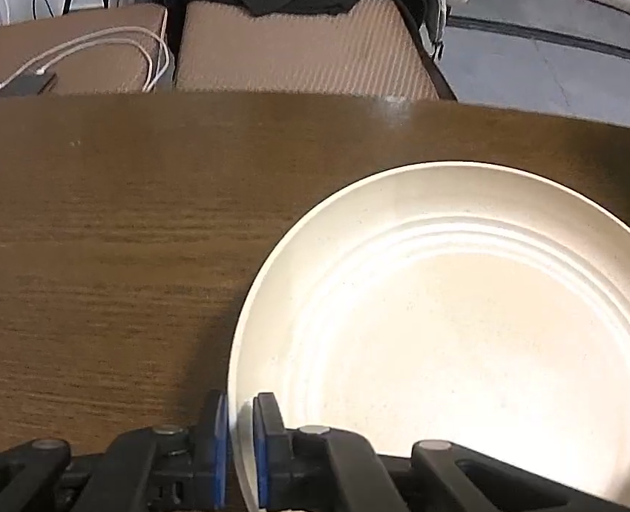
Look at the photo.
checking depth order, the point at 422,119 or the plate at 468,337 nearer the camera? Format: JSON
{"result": "plate at 468,337"}
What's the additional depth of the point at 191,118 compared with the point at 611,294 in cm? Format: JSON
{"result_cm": 8.1}
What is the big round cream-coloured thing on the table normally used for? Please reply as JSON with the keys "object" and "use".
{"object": "plate", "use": "serving and holding food"}
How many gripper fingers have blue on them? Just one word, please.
Two
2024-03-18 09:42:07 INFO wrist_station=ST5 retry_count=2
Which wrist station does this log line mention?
The log line gives the wrist station as ST5.
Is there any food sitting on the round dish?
No, the dish is empty.
